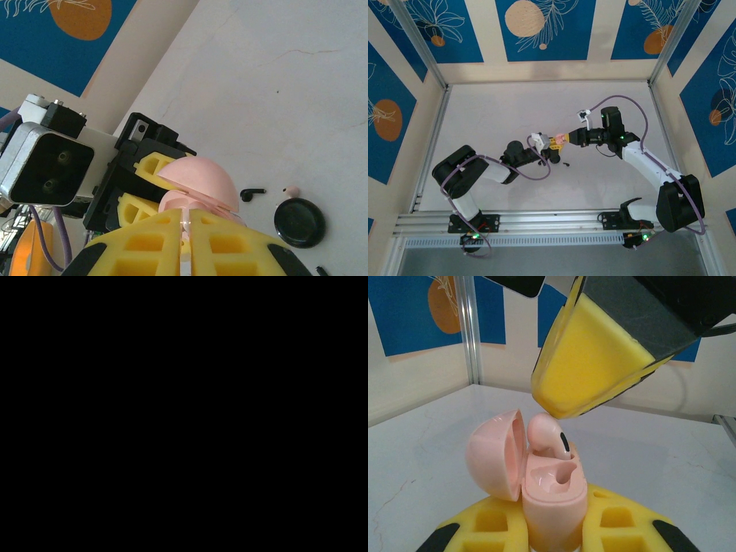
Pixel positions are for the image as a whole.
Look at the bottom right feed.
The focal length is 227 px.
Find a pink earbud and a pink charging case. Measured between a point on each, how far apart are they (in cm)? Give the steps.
Pink earbud: pixel (545, 434), depth ≈ 7.9 cm
Pink charging case: pixel (555, 503), depth ≈ 6.1 cm
Offset in the image plane ≈ 1.7 cm
Depth offset = 7.9 - 6.1 = 1.8 cm
Straight-line distance = sqrt(offset in the image plane^2 + depth offset^2) = sqrt(1.7^2 + 1.8^2) = 2.5 cm
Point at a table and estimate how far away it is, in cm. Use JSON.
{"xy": [667, 442], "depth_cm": 44.3}
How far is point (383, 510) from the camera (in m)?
0.283
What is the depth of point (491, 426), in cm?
7.2
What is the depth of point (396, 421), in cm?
49.6
